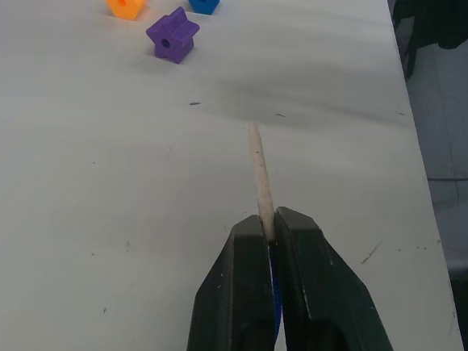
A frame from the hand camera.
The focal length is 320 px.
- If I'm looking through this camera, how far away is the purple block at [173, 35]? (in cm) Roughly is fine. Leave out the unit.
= 24
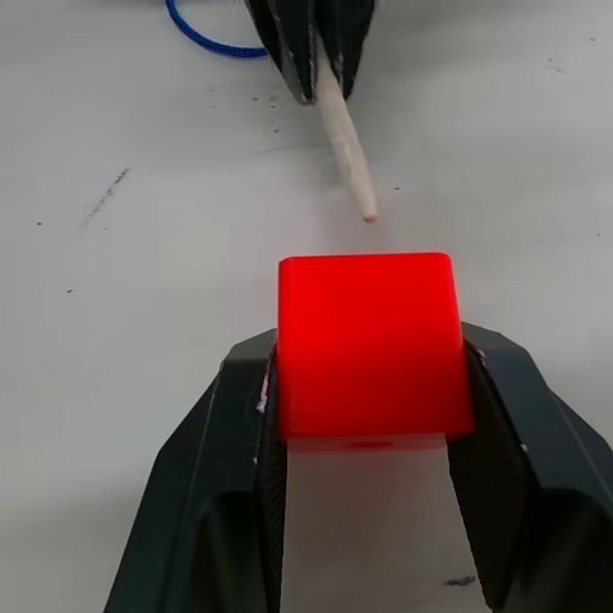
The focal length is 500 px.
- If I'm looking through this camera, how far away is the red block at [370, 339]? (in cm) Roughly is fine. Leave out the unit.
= 8
